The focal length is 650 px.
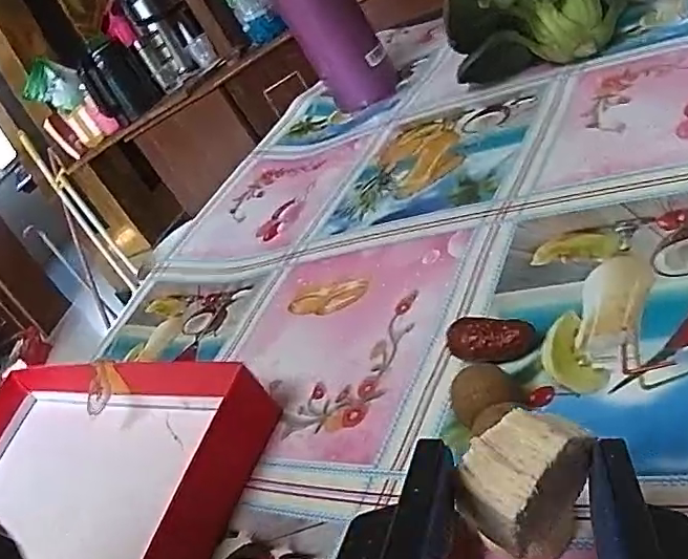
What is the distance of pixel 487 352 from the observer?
8.58 inches

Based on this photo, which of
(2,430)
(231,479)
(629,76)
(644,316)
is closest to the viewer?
(644,316)

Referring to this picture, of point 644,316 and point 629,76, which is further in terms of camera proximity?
point 629,76

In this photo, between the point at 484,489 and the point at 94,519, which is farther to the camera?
the point at 94,519

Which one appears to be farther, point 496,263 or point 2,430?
point 2,430

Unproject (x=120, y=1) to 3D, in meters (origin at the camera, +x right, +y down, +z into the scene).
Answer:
(-0.737, -0.830, 1.788)

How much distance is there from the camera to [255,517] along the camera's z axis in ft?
0.775

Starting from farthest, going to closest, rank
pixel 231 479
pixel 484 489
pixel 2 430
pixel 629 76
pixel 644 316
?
1. pixel 2 430
2. pixel 629 76
3. pixel 231 479
4. pixel 644 316
5. pixel 484 489

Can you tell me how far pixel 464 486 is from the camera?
11.3 centimetres

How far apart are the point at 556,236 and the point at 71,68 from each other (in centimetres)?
214.5

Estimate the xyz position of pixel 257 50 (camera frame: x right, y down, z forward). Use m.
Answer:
(-0.232, -0.546, 1.503)

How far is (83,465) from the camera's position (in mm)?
331

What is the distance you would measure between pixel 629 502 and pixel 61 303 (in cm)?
397.7

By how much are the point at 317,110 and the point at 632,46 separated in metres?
0.313

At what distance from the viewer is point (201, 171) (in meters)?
1.748

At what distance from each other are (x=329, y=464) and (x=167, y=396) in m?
0.119

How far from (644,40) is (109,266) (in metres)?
2.277

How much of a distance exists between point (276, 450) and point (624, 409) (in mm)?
144

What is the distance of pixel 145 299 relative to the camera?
45.7 cm

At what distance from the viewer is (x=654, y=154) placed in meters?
0.260

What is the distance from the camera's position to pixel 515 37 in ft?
1.318

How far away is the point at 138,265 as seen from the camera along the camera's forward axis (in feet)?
7.234

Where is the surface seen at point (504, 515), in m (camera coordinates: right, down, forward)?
(0.027, 0.041, 0.105)
